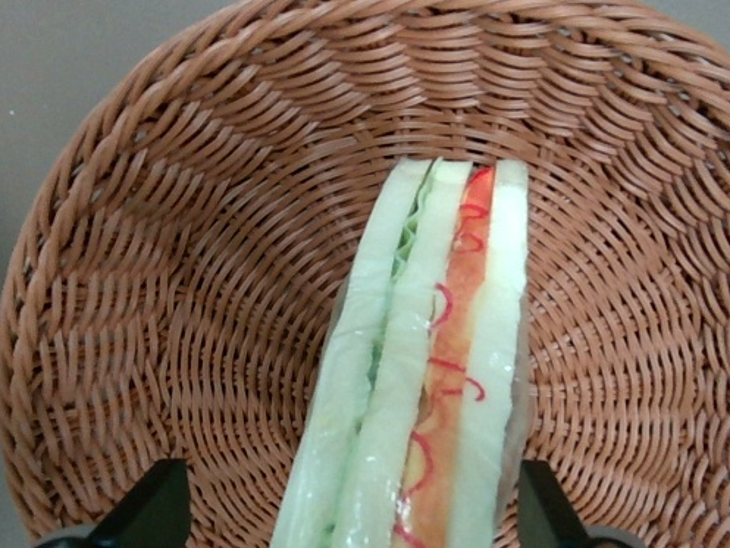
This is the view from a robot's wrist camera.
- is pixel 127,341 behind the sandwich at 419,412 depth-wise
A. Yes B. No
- A.
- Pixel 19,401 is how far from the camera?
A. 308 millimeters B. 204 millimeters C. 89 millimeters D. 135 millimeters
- B.
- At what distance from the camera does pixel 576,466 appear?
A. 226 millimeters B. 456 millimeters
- A.
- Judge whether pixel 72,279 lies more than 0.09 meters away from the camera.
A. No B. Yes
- B.
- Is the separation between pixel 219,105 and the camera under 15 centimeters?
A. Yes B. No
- B.
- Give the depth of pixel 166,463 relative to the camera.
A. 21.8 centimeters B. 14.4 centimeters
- B.
